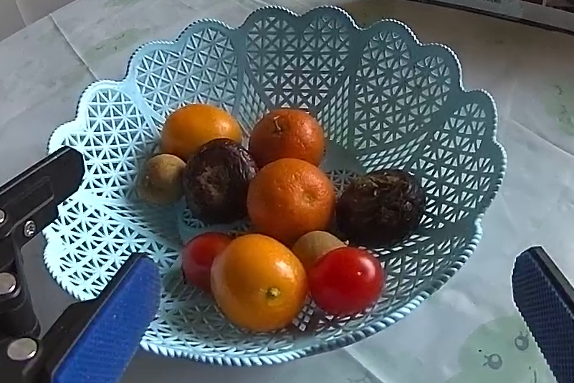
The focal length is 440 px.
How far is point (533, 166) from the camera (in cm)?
24.1
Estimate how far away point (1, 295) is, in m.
0.08
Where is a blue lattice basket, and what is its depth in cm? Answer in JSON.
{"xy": [390, 100], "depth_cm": 25.4}
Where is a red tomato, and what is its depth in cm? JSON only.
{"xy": [346, 281], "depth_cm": 14.7}
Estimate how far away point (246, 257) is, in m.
0.15
